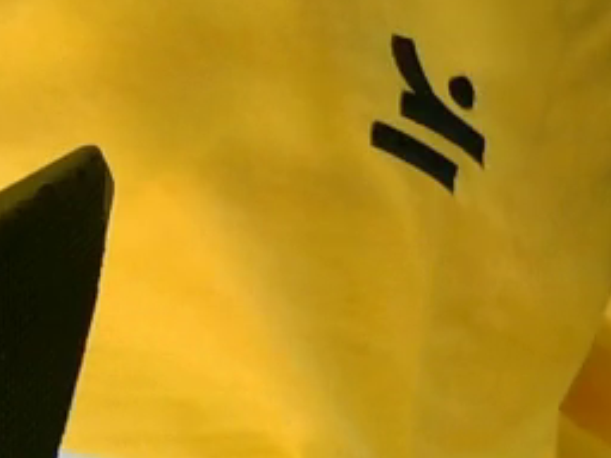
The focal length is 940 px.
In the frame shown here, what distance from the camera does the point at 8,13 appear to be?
0.657 ft

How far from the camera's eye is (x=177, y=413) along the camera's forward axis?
256mm

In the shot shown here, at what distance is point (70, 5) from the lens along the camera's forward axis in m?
0.192

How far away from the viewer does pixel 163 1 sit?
183mm
